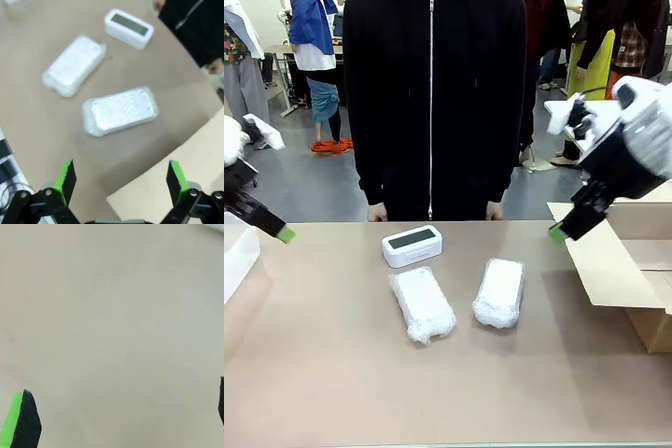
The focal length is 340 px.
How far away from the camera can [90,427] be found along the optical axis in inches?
14.65

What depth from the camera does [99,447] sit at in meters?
0.37

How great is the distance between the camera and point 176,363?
0.36 m

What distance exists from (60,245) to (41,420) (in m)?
0.21

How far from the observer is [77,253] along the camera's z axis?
38.3 centimetres

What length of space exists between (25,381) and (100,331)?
10.6cm

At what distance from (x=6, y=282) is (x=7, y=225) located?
7.5 cm

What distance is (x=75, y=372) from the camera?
37.7 cm

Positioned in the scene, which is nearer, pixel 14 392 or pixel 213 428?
pixel 213 428

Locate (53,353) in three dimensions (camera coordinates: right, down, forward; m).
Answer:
(-0.067, 0.020, 0.380)

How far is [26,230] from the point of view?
1.284 feet

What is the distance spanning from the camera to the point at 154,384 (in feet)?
1.20

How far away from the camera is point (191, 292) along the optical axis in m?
0.37

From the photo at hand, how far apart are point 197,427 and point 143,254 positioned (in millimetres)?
205

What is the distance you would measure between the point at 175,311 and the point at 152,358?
5.8 cm

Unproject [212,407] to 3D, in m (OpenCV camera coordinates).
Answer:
(0.111, 0.082, 0.359)

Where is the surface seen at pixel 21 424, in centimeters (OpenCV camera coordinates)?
(-3.6, 3.6, 12.9)

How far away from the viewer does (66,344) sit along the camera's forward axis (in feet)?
1.24

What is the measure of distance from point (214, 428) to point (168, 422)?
0.05 m
